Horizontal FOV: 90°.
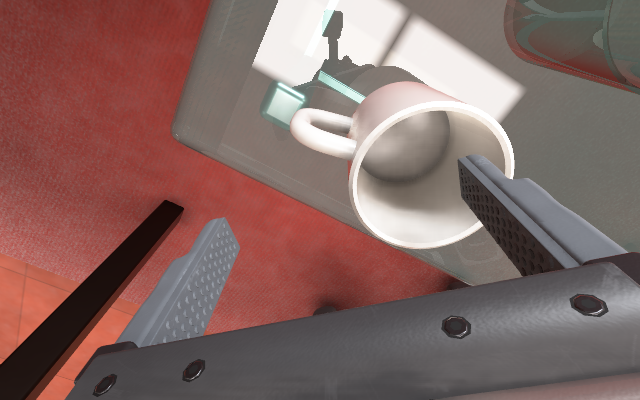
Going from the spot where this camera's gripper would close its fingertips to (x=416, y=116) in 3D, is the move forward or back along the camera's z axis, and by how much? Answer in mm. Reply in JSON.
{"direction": "forward", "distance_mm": 65}

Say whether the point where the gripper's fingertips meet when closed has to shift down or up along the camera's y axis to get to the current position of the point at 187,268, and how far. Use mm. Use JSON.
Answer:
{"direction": "down", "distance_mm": 23}

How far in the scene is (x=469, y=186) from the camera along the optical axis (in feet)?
0.43

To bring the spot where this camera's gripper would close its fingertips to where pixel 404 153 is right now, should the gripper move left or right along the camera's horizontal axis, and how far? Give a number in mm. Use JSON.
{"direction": "right", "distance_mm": 52}

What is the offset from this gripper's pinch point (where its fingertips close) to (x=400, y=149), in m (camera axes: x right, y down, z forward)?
(0.049, -0.040, 0.077)

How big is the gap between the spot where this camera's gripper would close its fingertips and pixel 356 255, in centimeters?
68.6

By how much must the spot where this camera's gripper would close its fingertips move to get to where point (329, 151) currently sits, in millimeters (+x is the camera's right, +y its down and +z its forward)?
(-4, -28, 9)

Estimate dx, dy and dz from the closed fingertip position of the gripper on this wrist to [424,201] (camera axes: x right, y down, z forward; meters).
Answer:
(0.060, -0.002, 0.058)

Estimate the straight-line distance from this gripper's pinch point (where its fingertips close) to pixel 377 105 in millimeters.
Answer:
64

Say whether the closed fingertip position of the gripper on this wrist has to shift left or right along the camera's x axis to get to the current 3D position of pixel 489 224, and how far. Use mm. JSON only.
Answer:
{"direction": "right", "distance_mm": 54}

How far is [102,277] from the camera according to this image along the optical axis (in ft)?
1.74

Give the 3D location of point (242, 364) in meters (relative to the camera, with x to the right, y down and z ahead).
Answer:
(-0.015, 0.031, 0.061)

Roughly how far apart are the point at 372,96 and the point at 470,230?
100 mm

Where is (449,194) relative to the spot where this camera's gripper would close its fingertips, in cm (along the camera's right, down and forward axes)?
(7.2, -0.7, 4.8)

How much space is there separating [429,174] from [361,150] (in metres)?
0.10

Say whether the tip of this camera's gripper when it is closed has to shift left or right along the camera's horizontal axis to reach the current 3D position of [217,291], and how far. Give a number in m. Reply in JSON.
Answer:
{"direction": "left", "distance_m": 0.052}

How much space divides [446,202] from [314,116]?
0.10 metres

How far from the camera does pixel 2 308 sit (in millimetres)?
984

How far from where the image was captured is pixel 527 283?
0.06m

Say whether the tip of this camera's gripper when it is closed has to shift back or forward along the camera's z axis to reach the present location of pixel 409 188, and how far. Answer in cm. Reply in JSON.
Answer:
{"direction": "forward", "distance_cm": 7.7}
